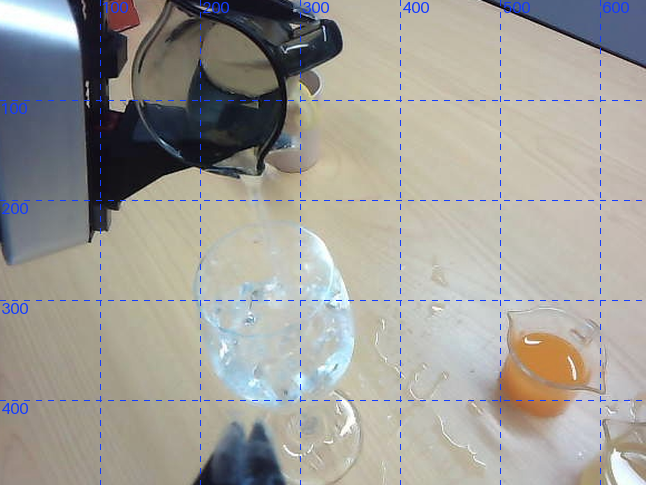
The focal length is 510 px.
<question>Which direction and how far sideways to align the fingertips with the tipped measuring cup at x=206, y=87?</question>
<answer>30 mm left</answer>
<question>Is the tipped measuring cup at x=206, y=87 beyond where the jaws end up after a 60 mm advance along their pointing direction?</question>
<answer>Yes</answer>
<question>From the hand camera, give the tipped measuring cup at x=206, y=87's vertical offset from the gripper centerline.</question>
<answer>26 mm up</answer>
